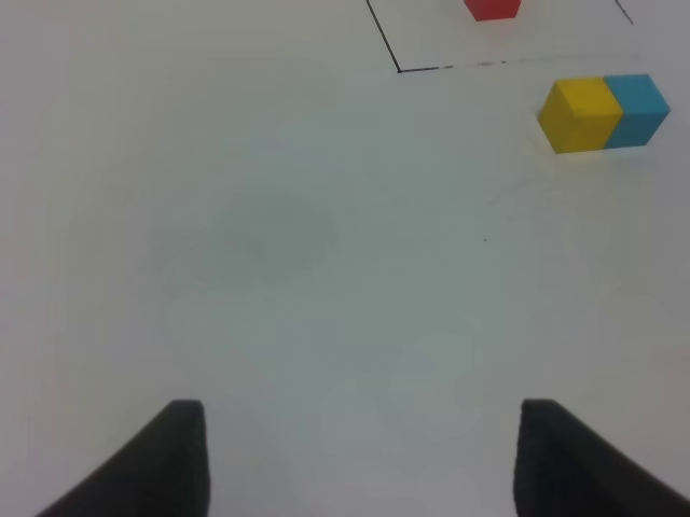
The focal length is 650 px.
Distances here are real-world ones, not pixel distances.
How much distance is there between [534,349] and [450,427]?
0.241 ft

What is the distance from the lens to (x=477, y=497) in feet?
1.11

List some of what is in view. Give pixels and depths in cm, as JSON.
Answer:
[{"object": "yellow block", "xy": [580, 113], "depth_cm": 45.9}, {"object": "blue block", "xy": [639, 108], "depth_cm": 46.7}]

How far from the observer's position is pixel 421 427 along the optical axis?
0.36 metres

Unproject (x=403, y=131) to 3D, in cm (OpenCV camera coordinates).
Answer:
(4.4, -9.1, 48.4)

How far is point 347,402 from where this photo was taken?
0.36 metres

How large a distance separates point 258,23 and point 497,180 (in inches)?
9.40

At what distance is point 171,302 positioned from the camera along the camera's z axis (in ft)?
1.27

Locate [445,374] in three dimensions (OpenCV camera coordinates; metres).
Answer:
(0.058, 0.068, 0.375)

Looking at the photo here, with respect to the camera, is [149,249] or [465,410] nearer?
[465,410]

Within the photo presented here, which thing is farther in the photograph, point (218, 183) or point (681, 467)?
point (218, 183)

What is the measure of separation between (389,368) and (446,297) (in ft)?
0.20

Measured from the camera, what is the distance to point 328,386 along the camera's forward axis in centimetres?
36.5

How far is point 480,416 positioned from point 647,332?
124 millimetres

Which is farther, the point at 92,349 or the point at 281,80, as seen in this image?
the point at 281,80

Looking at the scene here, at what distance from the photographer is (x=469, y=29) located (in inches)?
22.12

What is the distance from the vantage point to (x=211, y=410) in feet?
1.15

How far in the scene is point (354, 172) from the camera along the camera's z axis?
1.501 feet
